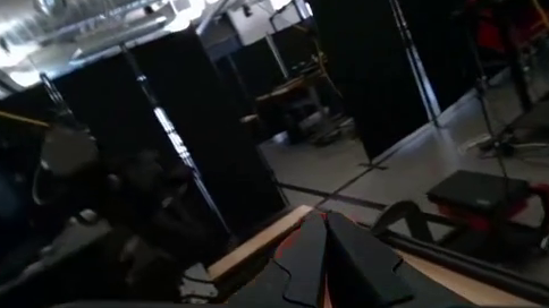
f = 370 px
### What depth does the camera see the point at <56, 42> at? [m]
3.85

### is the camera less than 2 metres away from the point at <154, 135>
no

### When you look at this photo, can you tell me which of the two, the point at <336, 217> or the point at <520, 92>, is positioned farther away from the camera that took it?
point at <520, 92>

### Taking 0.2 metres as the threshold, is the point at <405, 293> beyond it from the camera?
no

